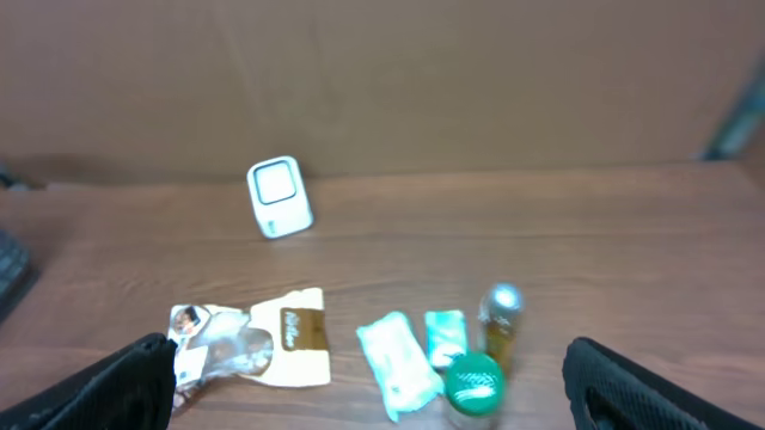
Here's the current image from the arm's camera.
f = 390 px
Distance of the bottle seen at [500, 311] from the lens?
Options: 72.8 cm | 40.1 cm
40.1 cm
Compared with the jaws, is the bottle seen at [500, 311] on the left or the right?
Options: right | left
right
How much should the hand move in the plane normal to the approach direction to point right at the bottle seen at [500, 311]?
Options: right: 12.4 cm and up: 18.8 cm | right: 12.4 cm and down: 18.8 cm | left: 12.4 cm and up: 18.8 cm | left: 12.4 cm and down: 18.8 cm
right: 12.4 cm and down: 18.8 cm
